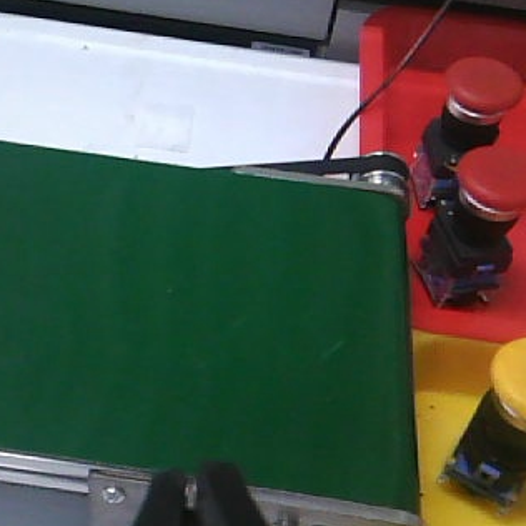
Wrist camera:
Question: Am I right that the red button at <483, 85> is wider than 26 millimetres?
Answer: Yes

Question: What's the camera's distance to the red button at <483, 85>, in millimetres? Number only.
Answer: 393

